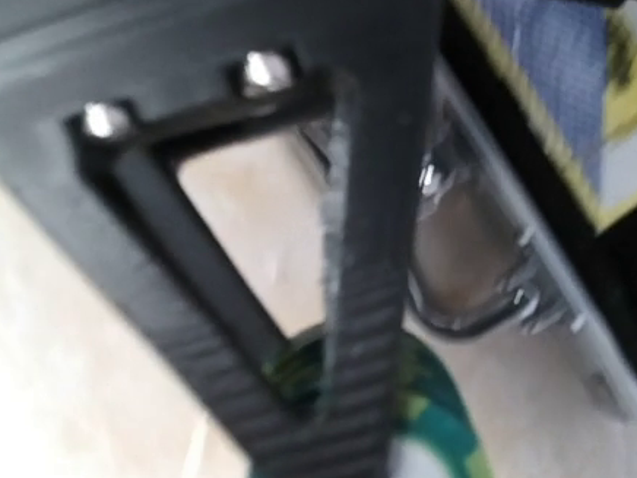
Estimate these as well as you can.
How far is the point at (458, 366) from me, looking through this camera (cm)? Leave out the unit.
Answer: 24.0
is the point at (333, 471) behind the point at (485, 145) depth-wise
Answer: no
Give the depth of the point at (244, 350) relative to the camera. [cm] Leave out the unit.
Answer: 10.4
How far does the point at (361, 392) sit from the point at (509, 329) (cm)? Leave out the unit.
Answer: 15.1
Straight-line distance, the point at (111, 48) to the point at (485, 145) (cm)? Leave out the unit.
Answer: 14.5
Let me know the depth of the point at (361, 392). [cm] Leave out the unit.
Answer: 10.3
